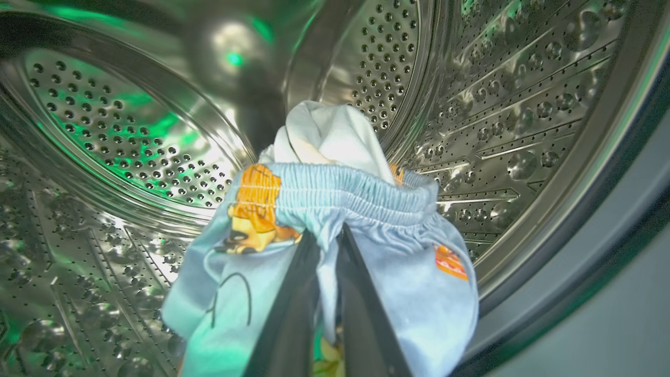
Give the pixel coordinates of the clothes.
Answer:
(366, 209)

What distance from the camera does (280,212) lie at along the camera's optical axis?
3.57 inches

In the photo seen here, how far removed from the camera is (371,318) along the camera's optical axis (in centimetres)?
6.2

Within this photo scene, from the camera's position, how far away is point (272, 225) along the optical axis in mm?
92

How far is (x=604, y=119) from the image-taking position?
0.109 m

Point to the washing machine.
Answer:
[498,105]

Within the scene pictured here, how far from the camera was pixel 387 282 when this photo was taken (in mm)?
86

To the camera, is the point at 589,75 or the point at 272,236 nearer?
the point at 272,236

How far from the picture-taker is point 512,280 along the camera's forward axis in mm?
140

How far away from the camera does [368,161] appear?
0.115 m

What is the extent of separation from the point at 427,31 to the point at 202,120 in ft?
1.035

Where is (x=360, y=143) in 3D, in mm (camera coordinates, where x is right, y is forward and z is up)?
(12, 120, 18)

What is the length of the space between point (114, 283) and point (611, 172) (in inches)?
16.36

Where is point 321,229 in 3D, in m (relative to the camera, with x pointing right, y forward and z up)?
(-0.004, 0.088, -0.016)

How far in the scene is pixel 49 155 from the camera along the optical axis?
305 millimetres

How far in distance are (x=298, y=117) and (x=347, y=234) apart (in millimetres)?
68

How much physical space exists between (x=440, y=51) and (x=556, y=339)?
0.320 meters

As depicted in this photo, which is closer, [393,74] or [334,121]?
[334,121]

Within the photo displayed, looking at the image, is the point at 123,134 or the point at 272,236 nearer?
the point at 272,236
